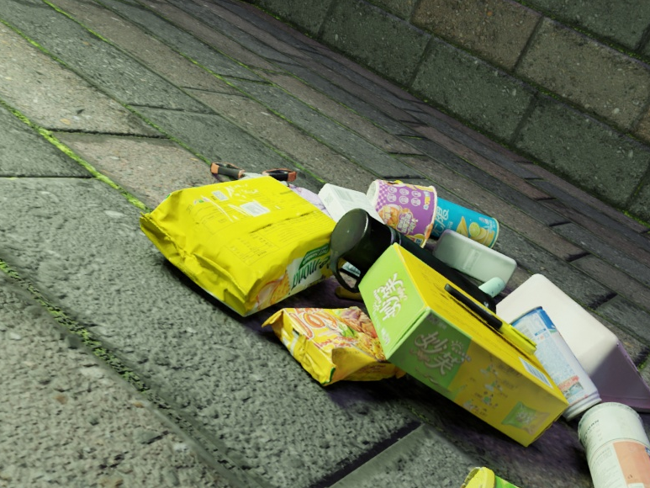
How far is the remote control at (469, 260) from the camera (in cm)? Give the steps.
Opposite edges: (437, 240), (511, 276)
Real size across the view ≈ 13.5 cm
Size in pixels = sqrt((511 - 437)^2 + (276 - 240)^2) = 82 px
Focal length ≈ 770 px
Depth = focal length * real size / size in pixels = 770 * 13.5 / 82 = 126.8 cm
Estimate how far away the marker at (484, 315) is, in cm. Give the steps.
Opposite edges: (445, 286), (534, 352)
Real size across the view ≈ 11.8 cm
Size in pixels = sqrt((534 - 445)^2 + (352 - 286)^2) = 111 px
Depth = focal length * real size / size in pixels = 770 * 11.8 / 111 = 81.9 cm
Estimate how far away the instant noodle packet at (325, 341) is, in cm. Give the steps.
Opposite edges: (264, 322), (403, 374)
Real size across the view ≈ 15.1 cm
Size in pixels = sqrt((403 - 264)^2 + (374 - 322)^2) = 148 px
Depth = focal length * real size / size in pixels = 770 * 15.1 / 148 = 78.6 cm
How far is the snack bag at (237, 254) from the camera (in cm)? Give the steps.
Opposite edges: (139, 224), (335, 224)
Real size across the view ≈ 22.1 cm
Size in pixels = 335 - 139 = 196 px
Depth = focal length * real size / size in pixels = 770 * 22.1 / 196 = 86.8 cm
